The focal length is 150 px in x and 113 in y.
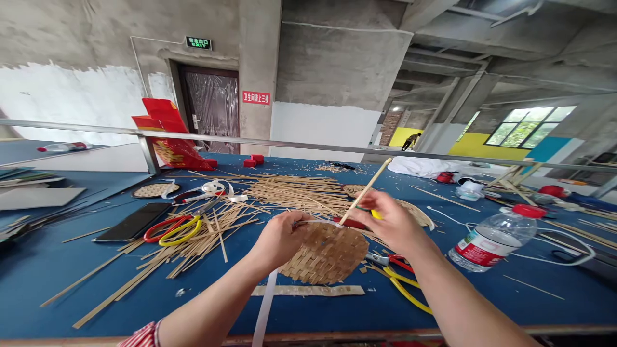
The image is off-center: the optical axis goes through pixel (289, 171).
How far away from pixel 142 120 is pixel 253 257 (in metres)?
0.827

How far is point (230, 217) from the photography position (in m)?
0.465

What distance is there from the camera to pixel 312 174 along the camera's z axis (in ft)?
3.082

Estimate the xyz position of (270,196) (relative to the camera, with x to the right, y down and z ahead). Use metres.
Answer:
(-0.079, 0.134, 0.615)

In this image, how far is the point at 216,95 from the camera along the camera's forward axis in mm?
2603

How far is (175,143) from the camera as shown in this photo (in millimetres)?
695

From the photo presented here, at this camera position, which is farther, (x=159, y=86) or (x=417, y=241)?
(x=159, y=86)

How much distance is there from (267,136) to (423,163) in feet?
7.138

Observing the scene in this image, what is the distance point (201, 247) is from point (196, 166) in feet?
2.024

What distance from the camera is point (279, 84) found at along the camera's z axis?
2608mm

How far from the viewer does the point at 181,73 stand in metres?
2.359

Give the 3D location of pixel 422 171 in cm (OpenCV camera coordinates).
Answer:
(103.1, -0.7, 117.6)

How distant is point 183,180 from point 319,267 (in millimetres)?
716

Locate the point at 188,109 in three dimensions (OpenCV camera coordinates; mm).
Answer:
(-1837, -1510, 2758)

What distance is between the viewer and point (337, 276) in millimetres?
285

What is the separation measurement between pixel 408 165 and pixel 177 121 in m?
1.586

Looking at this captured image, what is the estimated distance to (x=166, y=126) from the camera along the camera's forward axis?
2.182ft

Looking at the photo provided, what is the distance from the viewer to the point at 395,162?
1270 millimetres

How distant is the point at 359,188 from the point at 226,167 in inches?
30.84
